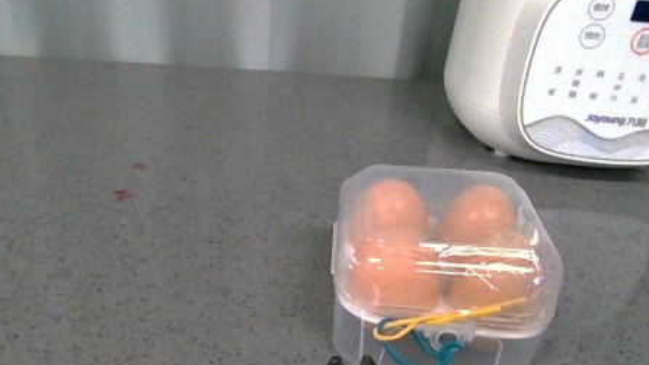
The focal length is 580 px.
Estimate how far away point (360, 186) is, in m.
0.297
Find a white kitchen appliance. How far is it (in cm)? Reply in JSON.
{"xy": [600, 44], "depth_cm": 39.8}
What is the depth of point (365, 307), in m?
0.252
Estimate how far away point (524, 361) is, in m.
0.261
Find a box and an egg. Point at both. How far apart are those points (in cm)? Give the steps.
Box: pixel (447, 265), depth ~ 24.4 cm
Egg: pixel (393, 275), depth ~ 24.4 cm
Offset across the image ~ 2.3 cm
Depth offset = 24.4 - 24.4 = 0.0 cm
Straight-line distance = sqrt(offset across the image**2 + depth offset**2) = sqrt(2.3**2 + 0.0**2) = 2.3 cm
